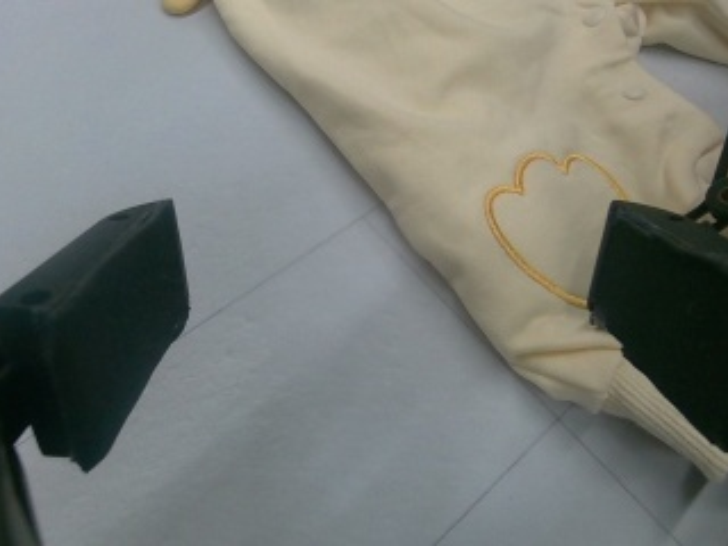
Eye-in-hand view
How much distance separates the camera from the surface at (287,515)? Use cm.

about 13.3 centimeters

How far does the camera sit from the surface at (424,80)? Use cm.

about 18.1 centimeters

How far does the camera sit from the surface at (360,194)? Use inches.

about 7.3 inches

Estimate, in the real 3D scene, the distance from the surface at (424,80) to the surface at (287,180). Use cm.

about 6.2 centimeters

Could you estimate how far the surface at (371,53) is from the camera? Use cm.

about 19.2 centimeters

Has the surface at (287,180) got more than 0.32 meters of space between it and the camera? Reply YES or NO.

NO

